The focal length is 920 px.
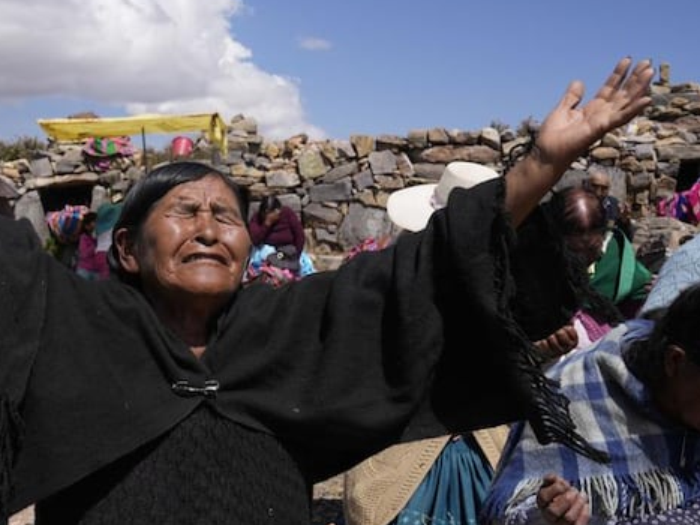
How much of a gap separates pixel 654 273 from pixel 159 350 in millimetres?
4424

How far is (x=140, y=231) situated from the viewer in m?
1.80

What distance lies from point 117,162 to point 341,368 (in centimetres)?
1513

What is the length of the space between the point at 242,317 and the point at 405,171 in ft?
40.9

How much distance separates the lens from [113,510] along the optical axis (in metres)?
1.54

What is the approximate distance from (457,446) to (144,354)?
2364 mm

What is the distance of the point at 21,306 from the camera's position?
1.48 m

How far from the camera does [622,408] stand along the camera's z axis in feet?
9.13

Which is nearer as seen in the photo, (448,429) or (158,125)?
(448,429)

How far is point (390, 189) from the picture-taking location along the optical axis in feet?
46.3

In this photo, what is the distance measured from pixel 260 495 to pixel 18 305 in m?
0.53

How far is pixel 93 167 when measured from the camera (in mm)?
15956

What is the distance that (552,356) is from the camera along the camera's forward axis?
10.3 feet

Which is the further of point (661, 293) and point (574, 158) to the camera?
point (661, 293)

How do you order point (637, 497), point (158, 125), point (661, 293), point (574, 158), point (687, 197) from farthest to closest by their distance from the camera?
1. point (158, 125)
2. point (687, 197)
3. point (661, 293)
4. point (637, 497)
5. point (574, 158)

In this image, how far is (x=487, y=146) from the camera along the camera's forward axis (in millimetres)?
13654

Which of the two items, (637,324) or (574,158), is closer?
(574,158)

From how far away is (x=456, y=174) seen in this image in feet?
17.4

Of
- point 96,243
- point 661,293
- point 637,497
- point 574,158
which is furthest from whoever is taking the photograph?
point 96,243

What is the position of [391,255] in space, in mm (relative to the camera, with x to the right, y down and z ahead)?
(75, -12, 1664)

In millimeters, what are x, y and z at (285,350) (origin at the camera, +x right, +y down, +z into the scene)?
(-117, 159, 1665)

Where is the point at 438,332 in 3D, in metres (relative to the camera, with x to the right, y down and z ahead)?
(0.15, 0.12, 1.60)

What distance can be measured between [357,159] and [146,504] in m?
13.0
